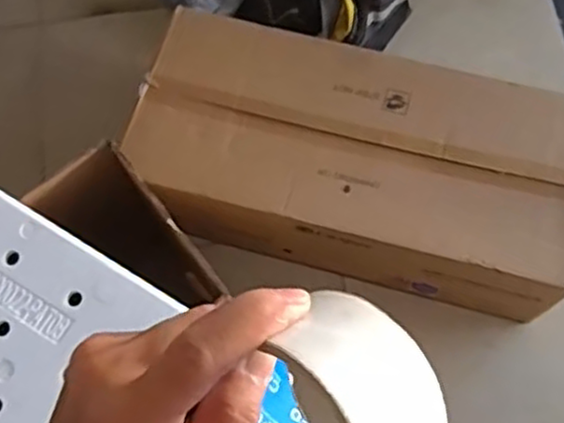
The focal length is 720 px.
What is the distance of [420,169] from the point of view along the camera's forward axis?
125.9 cm

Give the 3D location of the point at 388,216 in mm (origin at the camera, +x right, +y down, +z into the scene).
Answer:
(185, 8, 1237)

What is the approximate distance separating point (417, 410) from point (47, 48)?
165.2cm

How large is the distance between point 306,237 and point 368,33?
0.54m

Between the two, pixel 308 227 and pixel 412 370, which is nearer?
pixel 412 370

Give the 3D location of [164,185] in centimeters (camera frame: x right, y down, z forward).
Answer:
(-20.8, -4.6, 127.8)

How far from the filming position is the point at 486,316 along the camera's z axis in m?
1.37

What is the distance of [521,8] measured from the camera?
5.472ft

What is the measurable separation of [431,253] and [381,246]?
0.332 ft

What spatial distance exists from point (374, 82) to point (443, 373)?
564mm

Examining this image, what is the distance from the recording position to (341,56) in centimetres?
130.3

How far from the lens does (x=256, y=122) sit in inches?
51.83

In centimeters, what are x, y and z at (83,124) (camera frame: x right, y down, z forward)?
(-44.9, -19.7, 163.4)

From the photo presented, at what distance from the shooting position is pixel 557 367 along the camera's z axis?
131.5 cm

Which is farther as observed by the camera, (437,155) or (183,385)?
(437,155)

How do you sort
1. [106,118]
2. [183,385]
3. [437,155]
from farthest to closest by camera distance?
[106,118], [437,155], [183,385]

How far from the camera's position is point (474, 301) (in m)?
1.32

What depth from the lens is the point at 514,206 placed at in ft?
3.96

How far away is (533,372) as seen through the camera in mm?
1326

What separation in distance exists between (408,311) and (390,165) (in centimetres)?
29.6

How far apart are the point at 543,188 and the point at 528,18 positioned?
63.2 cm

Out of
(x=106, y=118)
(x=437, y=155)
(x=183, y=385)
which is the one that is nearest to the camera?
(x=183, y=385)

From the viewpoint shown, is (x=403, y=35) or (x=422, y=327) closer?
(x=422, y=327)
